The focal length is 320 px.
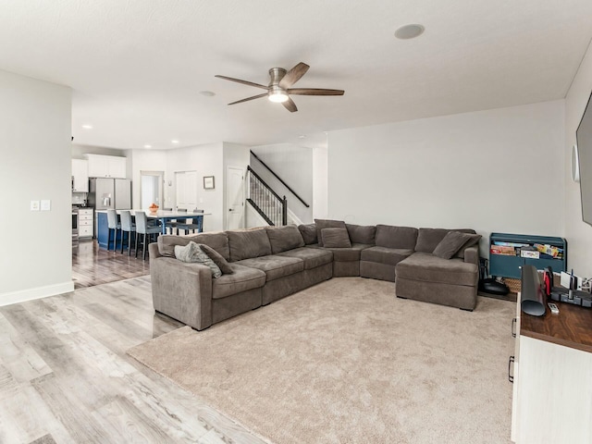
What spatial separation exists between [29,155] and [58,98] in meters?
0.82

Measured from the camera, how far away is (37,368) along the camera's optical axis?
2.35 metres

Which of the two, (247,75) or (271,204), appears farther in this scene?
(271,204)

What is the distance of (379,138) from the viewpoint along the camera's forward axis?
592cm

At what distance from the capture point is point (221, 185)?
27.5ft

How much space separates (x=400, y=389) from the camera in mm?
2162

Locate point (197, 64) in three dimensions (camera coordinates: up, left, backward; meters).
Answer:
(1.64, 1.02, -3.28)

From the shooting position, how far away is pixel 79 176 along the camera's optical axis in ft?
28.8

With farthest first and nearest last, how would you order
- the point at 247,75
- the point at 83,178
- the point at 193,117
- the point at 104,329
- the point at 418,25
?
the point at 83,178 → the point at 193,117 → the point at 247,75 → the point at 104,329 → the point at 418,25

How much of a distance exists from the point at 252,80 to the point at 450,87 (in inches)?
95.2

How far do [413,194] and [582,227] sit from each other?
2620 mm

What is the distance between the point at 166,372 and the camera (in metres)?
2.31

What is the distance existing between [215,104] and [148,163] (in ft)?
19.7

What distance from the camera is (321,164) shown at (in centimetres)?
906

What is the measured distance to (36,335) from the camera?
290 cm

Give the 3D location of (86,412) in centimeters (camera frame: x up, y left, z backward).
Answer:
(-113, 125, -189)

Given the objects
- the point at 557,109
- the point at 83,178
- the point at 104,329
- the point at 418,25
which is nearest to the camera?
the point at 418,25

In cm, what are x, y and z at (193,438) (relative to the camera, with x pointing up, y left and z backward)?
(-116, 55, -169)

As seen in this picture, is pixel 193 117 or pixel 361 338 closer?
pixel 361 338

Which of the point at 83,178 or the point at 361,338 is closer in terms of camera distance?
the point at 361,338

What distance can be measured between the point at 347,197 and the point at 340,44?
375cm

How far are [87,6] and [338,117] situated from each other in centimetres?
386

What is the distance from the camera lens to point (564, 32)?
8.61ft
